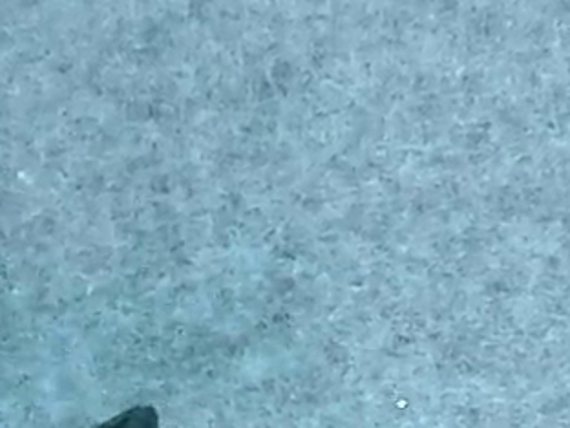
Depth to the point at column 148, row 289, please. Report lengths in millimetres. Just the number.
180

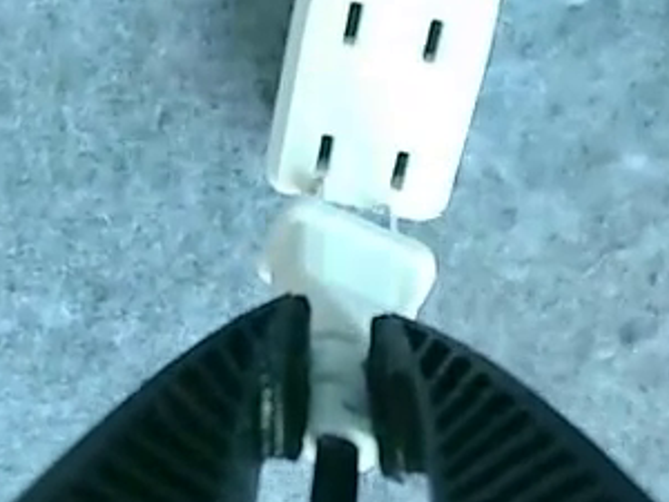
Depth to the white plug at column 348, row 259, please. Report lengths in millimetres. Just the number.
134

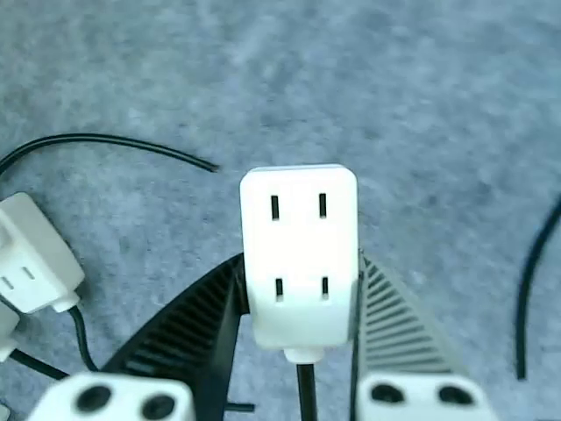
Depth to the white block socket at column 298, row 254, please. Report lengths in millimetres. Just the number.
111

